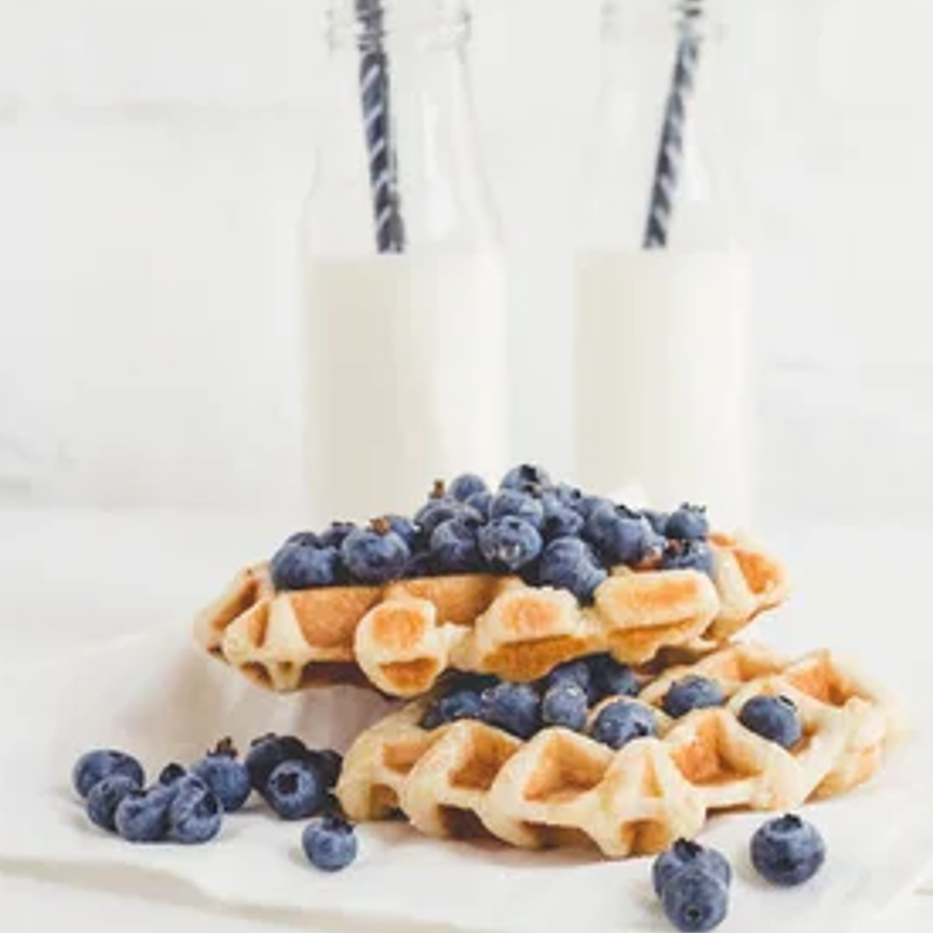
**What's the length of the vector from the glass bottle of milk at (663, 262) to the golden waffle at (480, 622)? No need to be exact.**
approx 22 cm

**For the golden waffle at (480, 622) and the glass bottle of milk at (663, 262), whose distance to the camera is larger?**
The glass bottle of milk is more distant.

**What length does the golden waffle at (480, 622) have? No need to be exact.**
I'd say 11 cm.

